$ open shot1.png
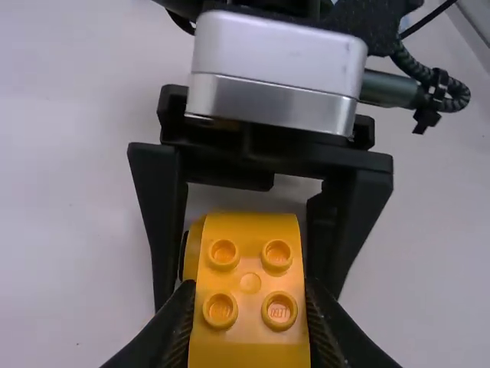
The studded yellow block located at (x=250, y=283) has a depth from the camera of 9 centimetres.
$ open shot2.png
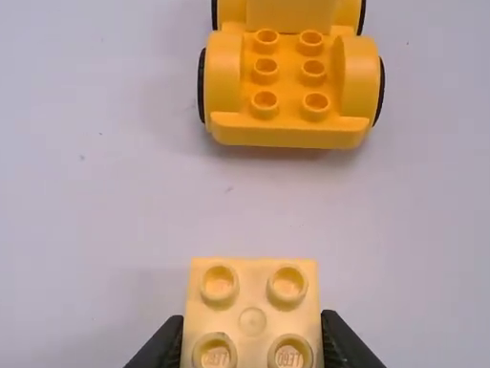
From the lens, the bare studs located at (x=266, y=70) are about 13 centimetres away.
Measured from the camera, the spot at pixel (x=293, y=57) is 13 centimetres away.
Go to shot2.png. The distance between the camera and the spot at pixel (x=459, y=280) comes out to 11 centimetres.
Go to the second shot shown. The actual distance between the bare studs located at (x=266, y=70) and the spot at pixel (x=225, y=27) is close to 3 centimetres.
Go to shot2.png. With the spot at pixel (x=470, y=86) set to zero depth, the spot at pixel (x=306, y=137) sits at -4 centimetres.
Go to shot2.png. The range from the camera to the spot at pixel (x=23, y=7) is 19 centimetres.
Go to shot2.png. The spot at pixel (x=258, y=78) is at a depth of 12 centimetres.
